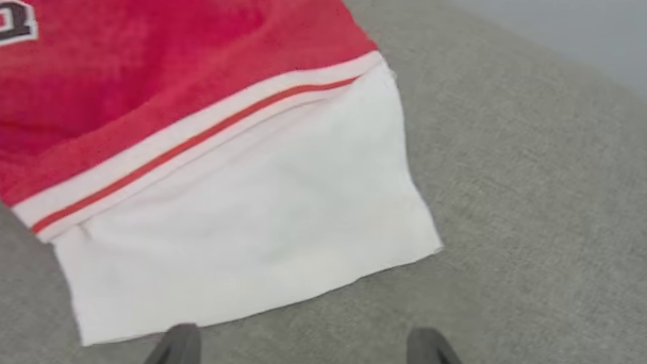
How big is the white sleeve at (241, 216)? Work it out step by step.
Physical span: about 14.0 cm
Edges: (66, 280), (406, 158)
Span in the image = sqrt((406 - 66)^2 + (280 - 158)^2) = 361 px
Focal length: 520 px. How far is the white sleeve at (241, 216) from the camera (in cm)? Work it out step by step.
Distance = focal length * physical span / span in the image = 520 * 14.0 / 361 = 20.2 cm
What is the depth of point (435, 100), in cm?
25.2
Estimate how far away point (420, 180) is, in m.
0.227
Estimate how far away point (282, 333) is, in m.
0.195
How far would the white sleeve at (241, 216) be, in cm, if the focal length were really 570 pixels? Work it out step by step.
Distance = focal length * physical span / span in the image = 570 * 14.0 / 361 = 22.1 cm
